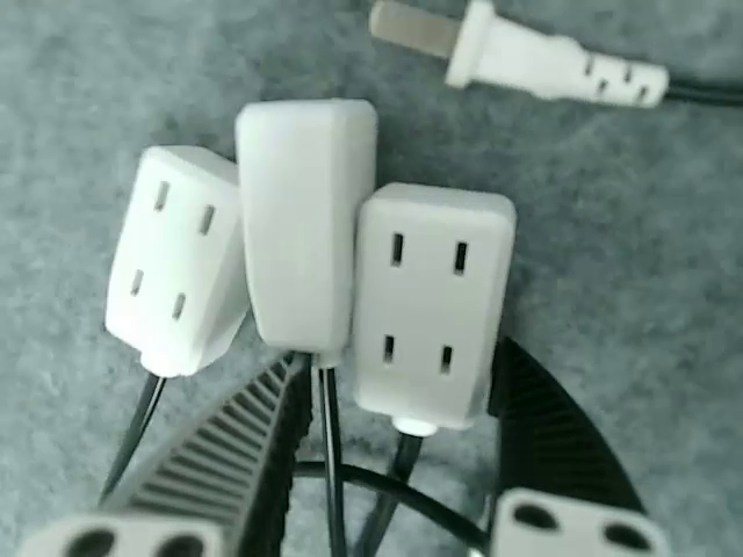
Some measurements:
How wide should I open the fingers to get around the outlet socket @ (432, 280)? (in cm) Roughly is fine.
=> Around 3 cm
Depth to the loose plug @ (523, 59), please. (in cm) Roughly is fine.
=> Around 12 cm
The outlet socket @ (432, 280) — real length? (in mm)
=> Around 64 mm
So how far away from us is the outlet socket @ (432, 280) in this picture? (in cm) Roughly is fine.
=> Around 12 cm
